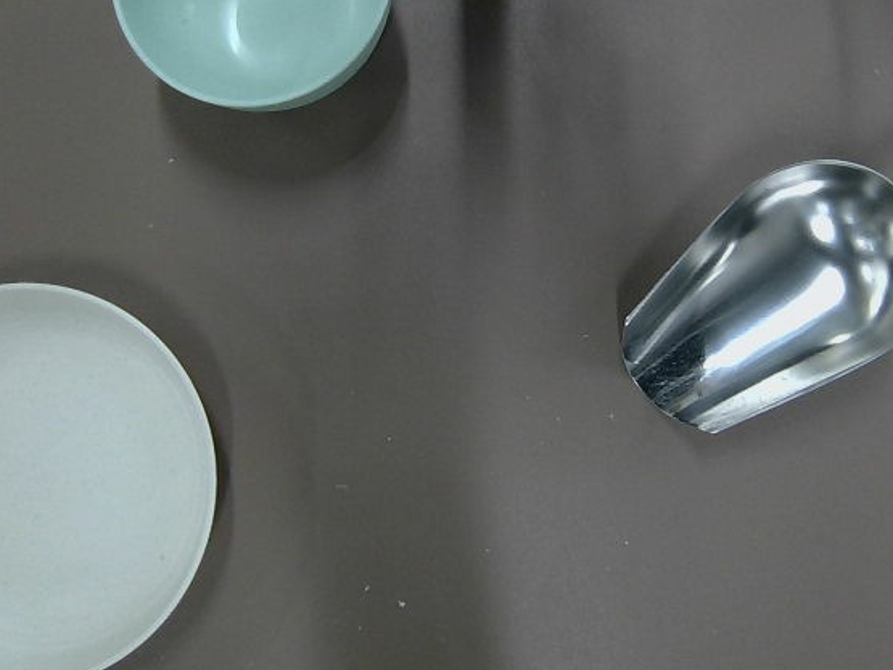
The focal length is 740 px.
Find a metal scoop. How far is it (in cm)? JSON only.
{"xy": [806, 279], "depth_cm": 35.3}
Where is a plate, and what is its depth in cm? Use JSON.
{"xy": [92, 437], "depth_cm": 38.7}
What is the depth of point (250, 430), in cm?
38.7
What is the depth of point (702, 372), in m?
0.362
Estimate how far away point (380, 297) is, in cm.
38.8
